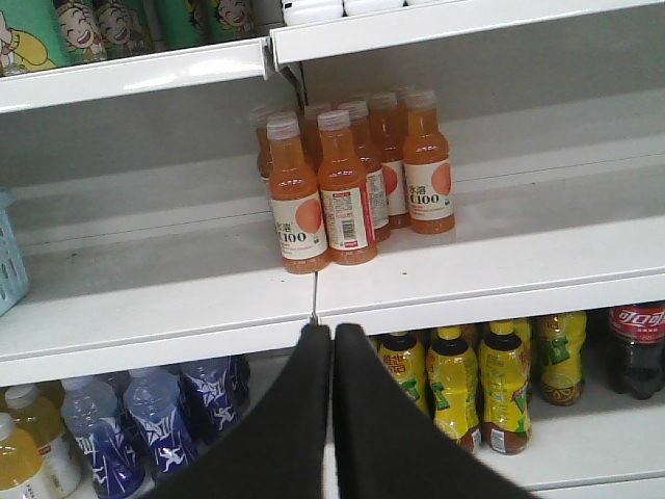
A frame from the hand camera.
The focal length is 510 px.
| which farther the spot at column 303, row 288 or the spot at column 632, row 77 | The spot at column 632, row 77. |
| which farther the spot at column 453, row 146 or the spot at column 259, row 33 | The spot at column 453, row 146. |
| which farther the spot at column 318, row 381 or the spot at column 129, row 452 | The spot at column 129, row 452. |
